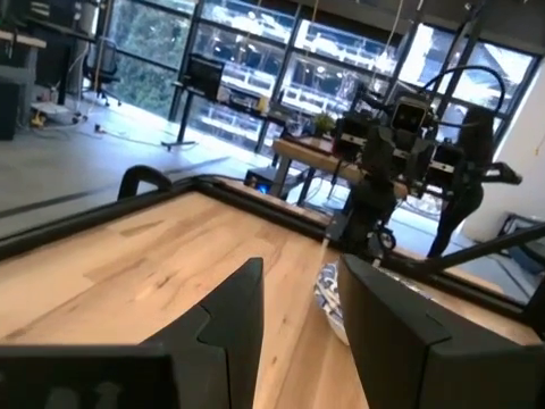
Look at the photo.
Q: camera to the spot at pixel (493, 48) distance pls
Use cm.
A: approximately 433 centimetres
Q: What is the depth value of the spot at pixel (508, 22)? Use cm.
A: approximately 424 centimetres
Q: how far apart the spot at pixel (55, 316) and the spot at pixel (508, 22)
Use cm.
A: approximately 534 centimetres
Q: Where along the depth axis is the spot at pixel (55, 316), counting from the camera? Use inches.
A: approximately 13 inches
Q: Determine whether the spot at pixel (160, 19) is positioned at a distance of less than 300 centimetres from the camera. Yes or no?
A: no
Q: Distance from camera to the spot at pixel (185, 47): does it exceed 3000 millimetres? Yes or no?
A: yes
